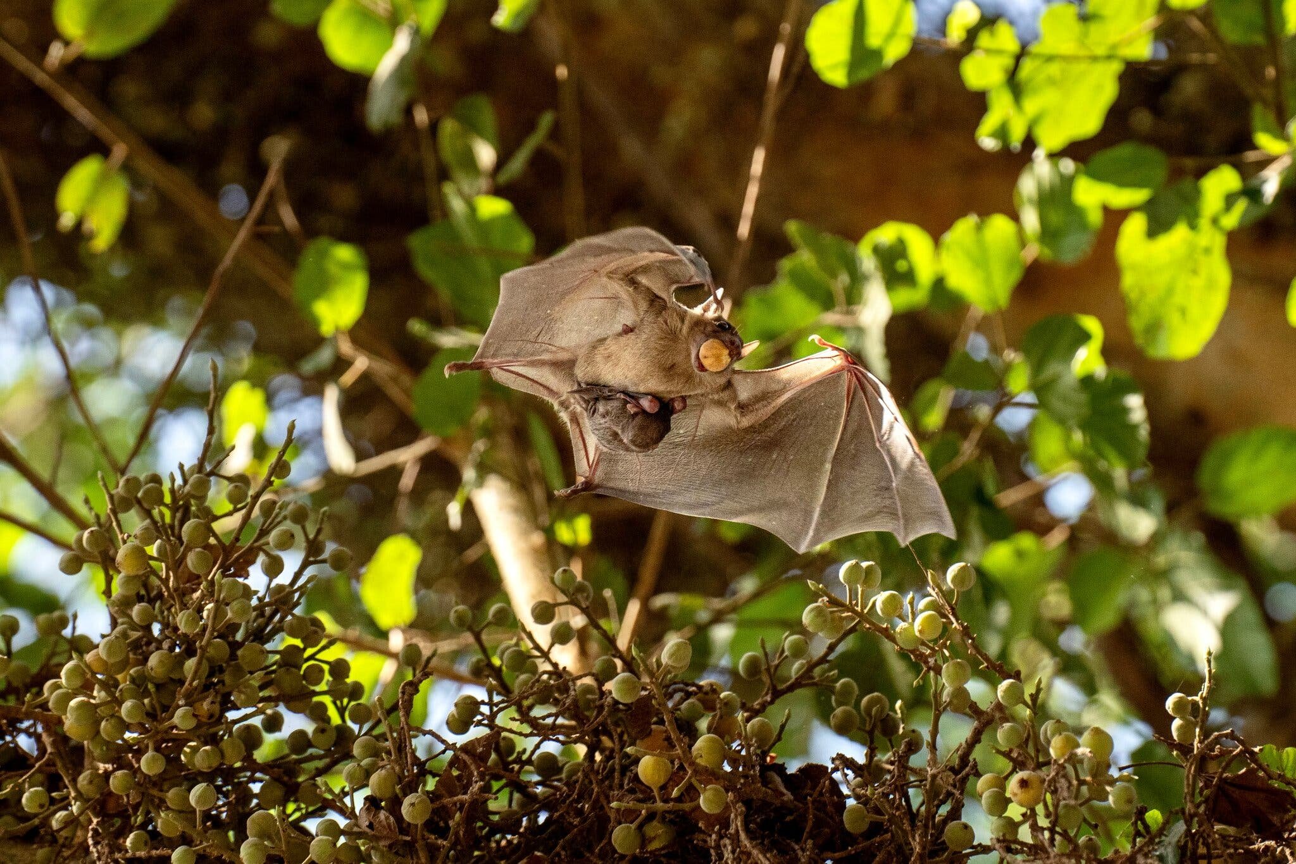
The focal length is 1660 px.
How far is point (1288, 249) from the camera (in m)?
1.750
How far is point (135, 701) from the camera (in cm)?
90.4
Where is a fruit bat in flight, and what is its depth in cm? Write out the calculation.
Position in the image: (703, 403)
Endpoints: (500, 294), (952, 531)
Apparent size = √((952 - 500)² + (531 - 294)²) = 510 px
Real size ≈ 32.9 cm
Distance = focal length × real size / apparent size = 1660 × 32.9 / 510 = 107.1 cm
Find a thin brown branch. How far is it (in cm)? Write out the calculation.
Position in the image: (207, 303)
Endpoints: (124, 469), (283, 153)
Apparent size = √((283 - 124)² + (469 - 153)²) = 354 px
Real size ≈ 25.4 cm
Distance = focal length × real size / apparent size = 1660 × 25.4 / 354 = 119.1 cm
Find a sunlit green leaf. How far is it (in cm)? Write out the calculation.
Position in the image: (472, 253)
Endpoints: (445, 297), (504, 200)
Apparent size = √((504 - 445)² + (297 - 200)²) = 114 px
Real size ≈ 9.4 cm
Distance = focal length × real size / apparent size = 1660 × 9.4 / 114 = 136.9 cm
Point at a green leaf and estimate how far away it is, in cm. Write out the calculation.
Position in the image: (1178, 264)
Endpoints: (1157, 358), (1212, 171)
Apparent size = √((1212 - 1157)² + (358 - 171)²) = 195 px
Real size ≈ 14.9 cm
Distance = focal length × real size / apparent size = 1660 × 14.9 / 195 = 126.8 cm
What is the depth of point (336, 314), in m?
1.390
